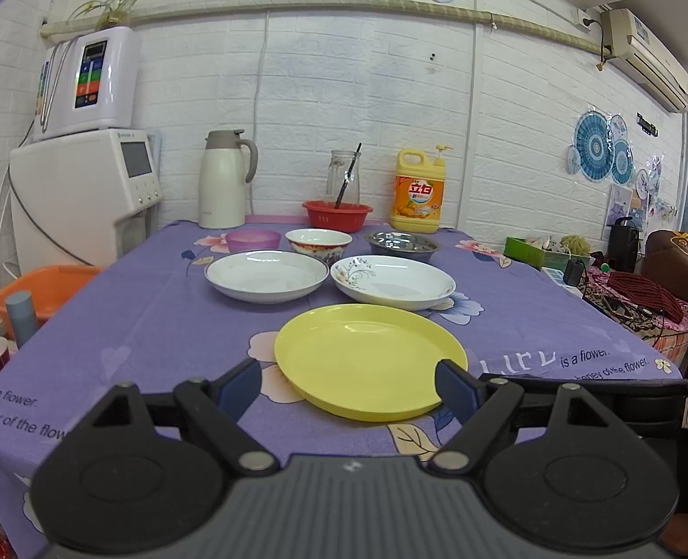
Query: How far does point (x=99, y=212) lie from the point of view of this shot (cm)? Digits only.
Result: 63.2
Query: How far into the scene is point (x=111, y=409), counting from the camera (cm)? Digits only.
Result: 7.2
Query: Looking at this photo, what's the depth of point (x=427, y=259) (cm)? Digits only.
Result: 58.4
